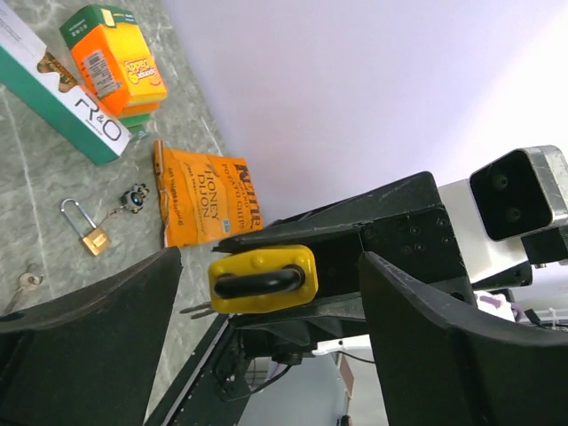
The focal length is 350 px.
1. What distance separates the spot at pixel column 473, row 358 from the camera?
Around 6.0cm.
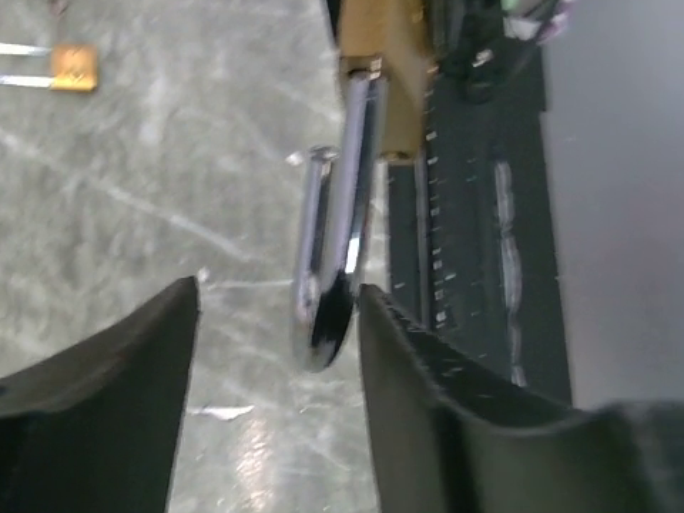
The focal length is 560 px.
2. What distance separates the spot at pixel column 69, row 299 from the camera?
Around 32.4cm.
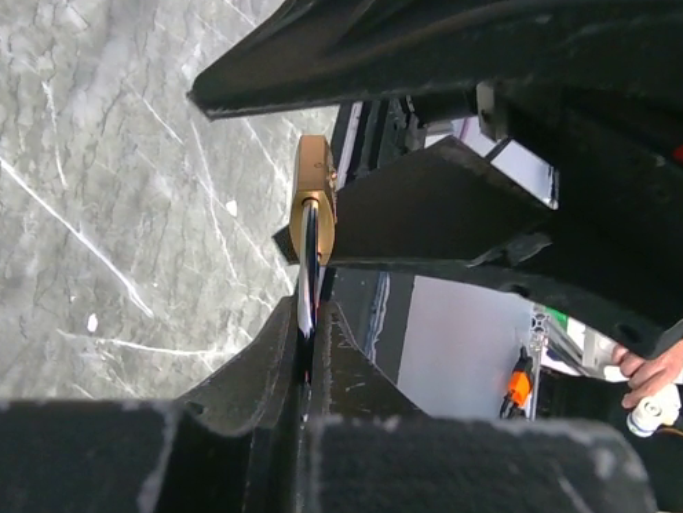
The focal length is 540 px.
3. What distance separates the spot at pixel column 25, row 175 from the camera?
Around 22.6cm.
